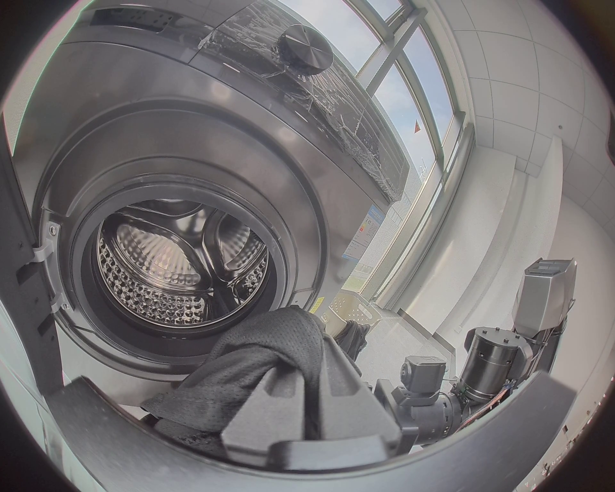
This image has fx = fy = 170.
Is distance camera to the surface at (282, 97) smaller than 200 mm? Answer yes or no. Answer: yes
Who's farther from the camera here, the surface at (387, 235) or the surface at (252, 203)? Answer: Of the surface at (387, 235) and the surface at (252, 203), the more remote from the camera is the surface at (387, 235).
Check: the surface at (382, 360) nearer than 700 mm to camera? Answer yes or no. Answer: no
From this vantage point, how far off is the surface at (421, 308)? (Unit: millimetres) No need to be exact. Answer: Looking through the camera, the surface at (421, 308) is about 1939 mm away.
